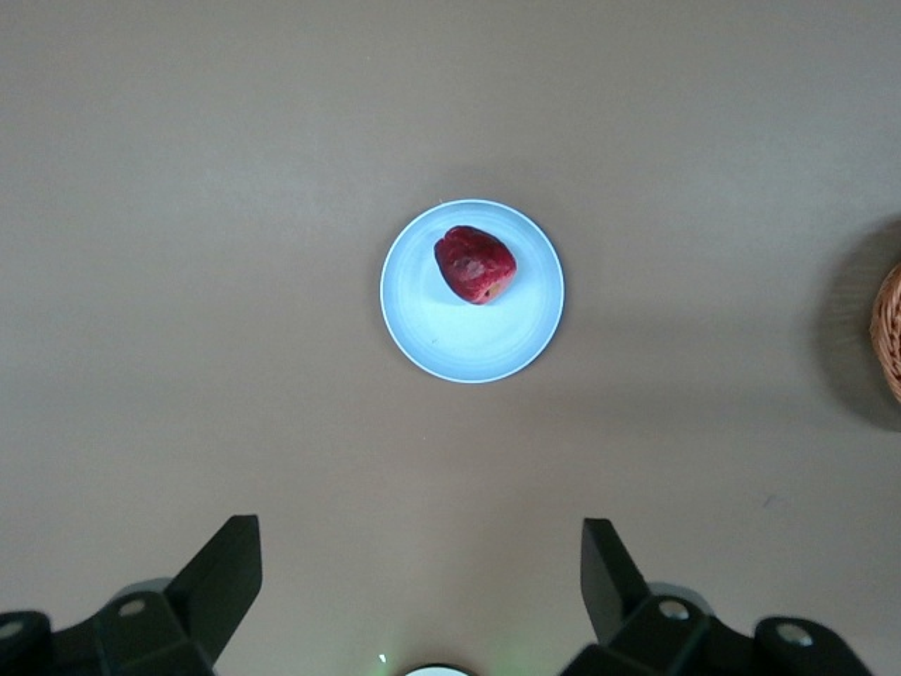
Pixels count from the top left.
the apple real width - 8 cm
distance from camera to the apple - 54 cm
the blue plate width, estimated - 20 cm
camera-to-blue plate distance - 62 cm
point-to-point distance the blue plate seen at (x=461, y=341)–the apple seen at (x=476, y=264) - 11 cm
